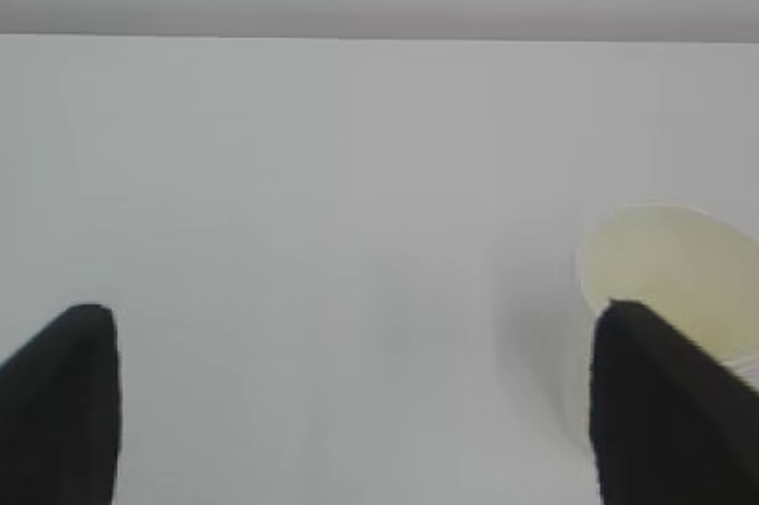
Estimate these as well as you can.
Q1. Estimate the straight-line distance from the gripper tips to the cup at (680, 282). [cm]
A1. approximately 25.9 cm

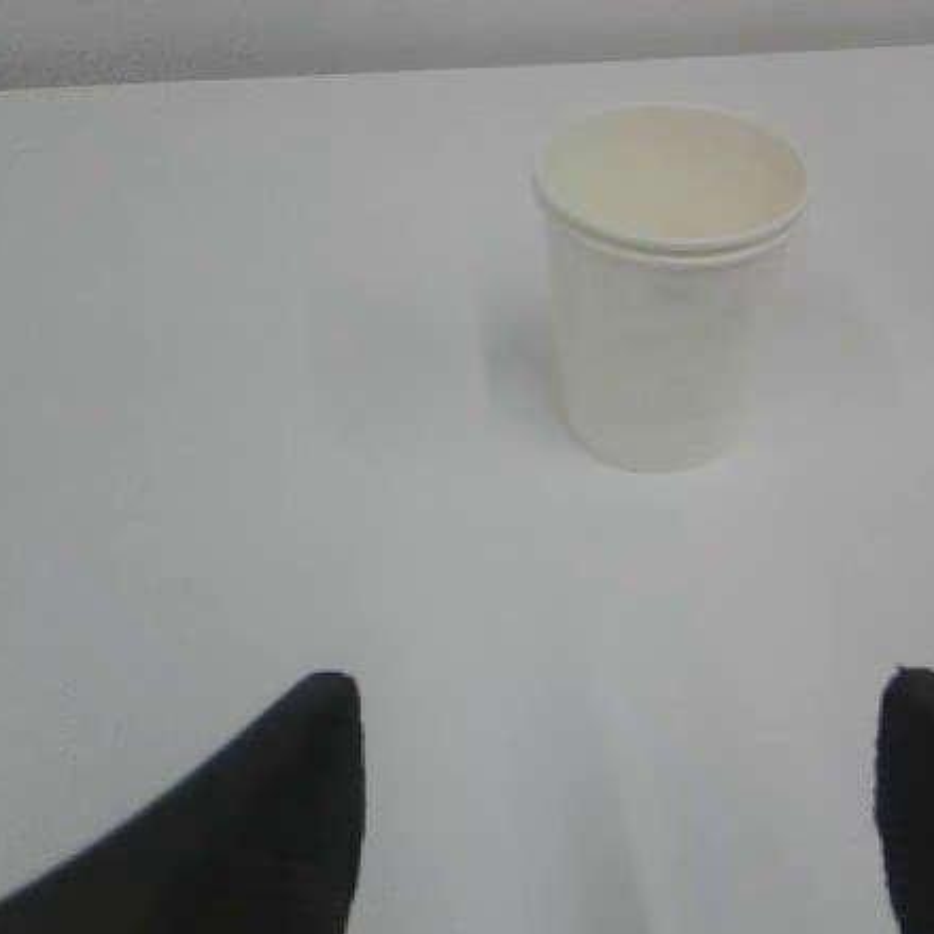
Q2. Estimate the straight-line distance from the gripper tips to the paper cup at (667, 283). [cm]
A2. approximately 15.4 cm

